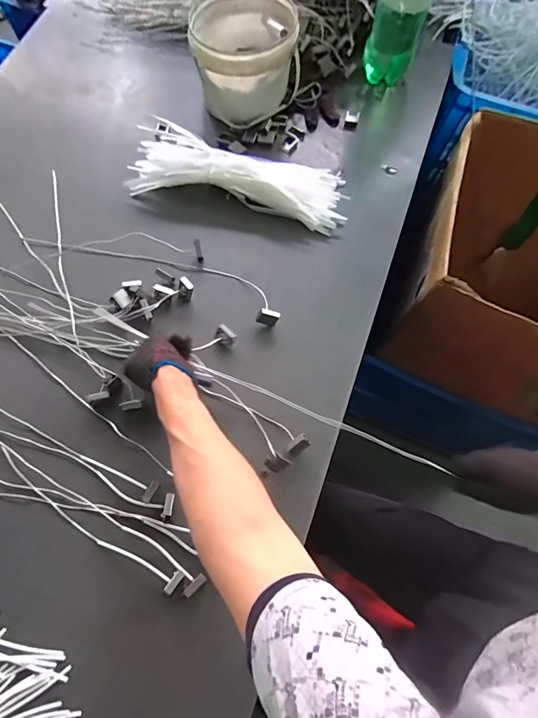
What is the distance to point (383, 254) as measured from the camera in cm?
79.0

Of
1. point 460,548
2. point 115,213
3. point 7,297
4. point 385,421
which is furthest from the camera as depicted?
point 385,421

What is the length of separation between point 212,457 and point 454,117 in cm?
106.9

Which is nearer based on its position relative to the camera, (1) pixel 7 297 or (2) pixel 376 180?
(1) pixel 7 297

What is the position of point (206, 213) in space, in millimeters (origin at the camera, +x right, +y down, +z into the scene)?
(-125, -275, 784)

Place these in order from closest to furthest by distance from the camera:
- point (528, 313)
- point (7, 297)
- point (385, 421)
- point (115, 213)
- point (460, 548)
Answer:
point (460, 548)
point (7, 297)
point (115, 213)
point (385, 421)
point (528, 313)

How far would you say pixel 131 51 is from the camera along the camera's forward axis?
41.25 inches

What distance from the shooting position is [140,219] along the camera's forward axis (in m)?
0.792

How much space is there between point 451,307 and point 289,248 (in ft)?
1.016

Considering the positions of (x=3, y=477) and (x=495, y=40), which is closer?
(x=3, y=477)

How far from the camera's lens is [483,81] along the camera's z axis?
3.466 ft

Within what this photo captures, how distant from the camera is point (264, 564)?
0.292 m

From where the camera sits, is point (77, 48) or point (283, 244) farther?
point (77, 48)

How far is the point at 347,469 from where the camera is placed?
1251 millimetres

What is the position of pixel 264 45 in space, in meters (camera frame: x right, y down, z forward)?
(-0.016, -0.671, 0.929)

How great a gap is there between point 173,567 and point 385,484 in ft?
2.914

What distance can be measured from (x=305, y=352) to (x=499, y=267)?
27.27 inches

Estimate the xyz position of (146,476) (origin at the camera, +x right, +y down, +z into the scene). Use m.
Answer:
(-0.180, 0.173, 0.544)

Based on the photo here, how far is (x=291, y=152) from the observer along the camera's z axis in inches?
34.37

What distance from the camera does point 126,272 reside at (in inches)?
29.13

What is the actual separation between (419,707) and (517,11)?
4.759ft

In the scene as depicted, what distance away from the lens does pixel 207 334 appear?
0.703 metres

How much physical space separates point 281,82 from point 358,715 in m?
1.010
